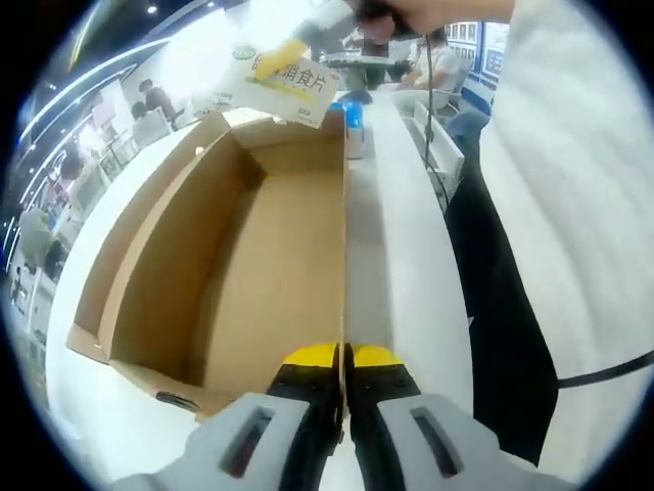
1. Between point x=233, y=372 and point x=307, y=395, which is further from where the shot was taken?
point x=233, y=372
2. Give me the depth of point x=214, y=235.
approx. 20.9 cm
3. I'm trying to figure out if point x=262, y=419 or point x=253, y=309 is closer to the camera. Which?
point x=262, y=419
